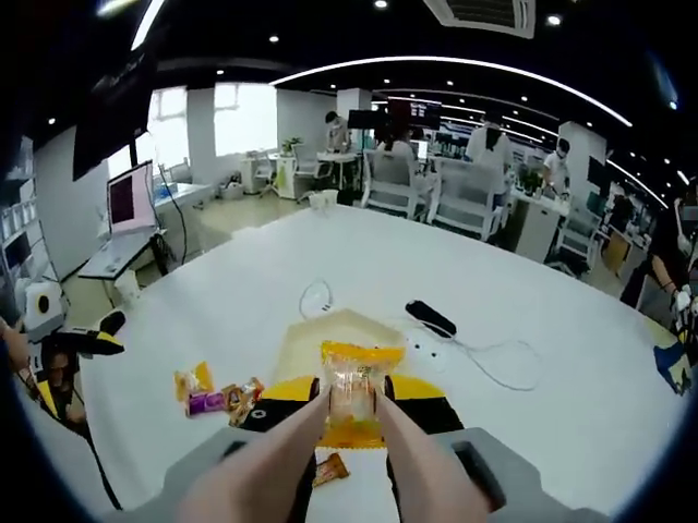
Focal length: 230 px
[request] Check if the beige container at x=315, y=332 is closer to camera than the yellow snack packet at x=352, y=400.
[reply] no
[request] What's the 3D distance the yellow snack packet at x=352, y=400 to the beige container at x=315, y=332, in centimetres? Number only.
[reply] 29.7
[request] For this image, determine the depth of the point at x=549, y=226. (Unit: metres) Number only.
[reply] 1.738
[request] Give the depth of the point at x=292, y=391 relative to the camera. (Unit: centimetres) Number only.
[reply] 8.6
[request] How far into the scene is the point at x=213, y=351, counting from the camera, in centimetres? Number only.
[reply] 34.8
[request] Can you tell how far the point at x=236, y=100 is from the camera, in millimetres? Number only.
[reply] 3523
